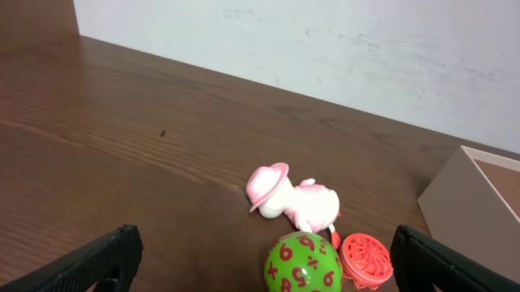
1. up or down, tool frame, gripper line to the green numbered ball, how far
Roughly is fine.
down by 98mm
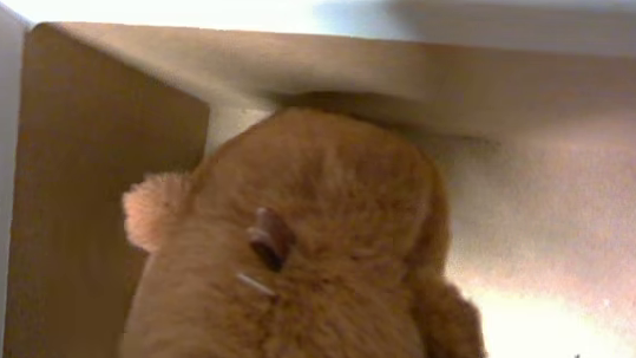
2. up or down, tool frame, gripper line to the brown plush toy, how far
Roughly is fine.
up by 28mm
